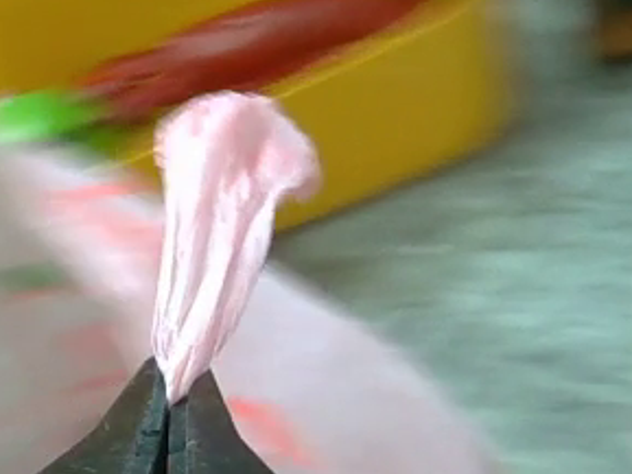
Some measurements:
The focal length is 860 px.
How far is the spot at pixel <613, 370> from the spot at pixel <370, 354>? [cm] 21.9 centimeters
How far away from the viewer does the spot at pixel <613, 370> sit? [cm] 39.2 centimeters
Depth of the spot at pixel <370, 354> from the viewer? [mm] 209 millimeters
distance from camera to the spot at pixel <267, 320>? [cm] 20.8 centimeters
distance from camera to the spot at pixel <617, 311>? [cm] 40.5 centimeters
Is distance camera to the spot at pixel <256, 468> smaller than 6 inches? Yes
